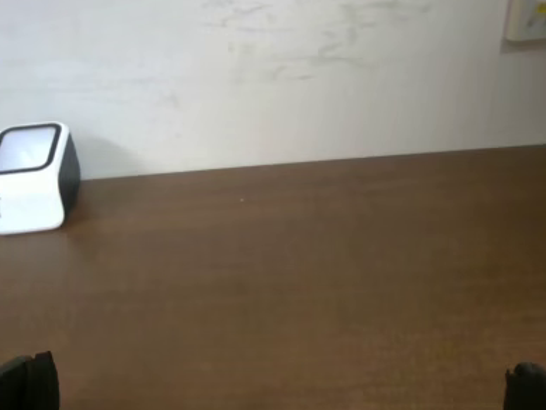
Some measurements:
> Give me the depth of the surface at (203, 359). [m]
0.323 m
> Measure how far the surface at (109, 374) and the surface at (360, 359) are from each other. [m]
0.177 m
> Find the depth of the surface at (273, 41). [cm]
55.4 cm
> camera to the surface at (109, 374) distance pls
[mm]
317 mm
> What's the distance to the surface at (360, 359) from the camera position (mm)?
315 mm
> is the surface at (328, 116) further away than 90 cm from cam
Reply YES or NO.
NO
